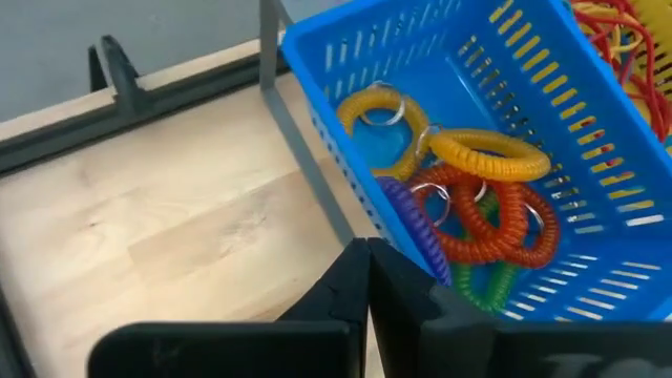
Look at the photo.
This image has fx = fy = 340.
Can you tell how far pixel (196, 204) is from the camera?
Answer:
30.0 centimeters.
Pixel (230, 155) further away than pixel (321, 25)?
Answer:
Yes.
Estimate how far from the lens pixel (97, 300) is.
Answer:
27.0 centimeters.
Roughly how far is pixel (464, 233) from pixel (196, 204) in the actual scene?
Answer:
23.1 centimeters.
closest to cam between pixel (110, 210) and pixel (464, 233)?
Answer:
Pixel (464, 233).
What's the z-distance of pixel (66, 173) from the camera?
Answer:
28.5 centimeters.
